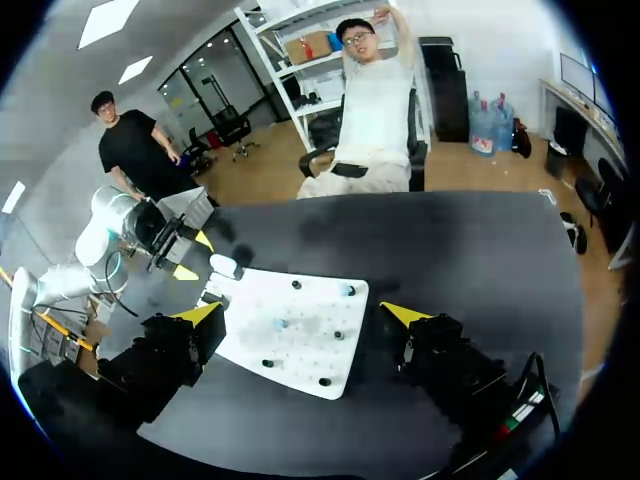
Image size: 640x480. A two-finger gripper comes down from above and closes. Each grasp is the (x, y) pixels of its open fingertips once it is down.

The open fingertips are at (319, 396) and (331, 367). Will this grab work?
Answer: Yes

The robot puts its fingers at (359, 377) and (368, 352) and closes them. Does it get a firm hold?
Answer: No

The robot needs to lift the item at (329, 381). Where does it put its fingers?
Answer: [[319, 393], [331, 370]]

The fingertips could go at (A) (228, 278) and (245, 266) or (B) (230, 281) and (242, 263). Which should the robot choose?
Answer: B

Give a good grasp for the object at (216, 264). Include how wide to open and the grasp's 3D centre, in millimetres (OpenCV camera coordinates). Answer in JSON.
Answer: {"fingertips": [[219, 282], [235, 257]], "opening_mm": 55, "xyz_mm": [-148, 66, 364]}

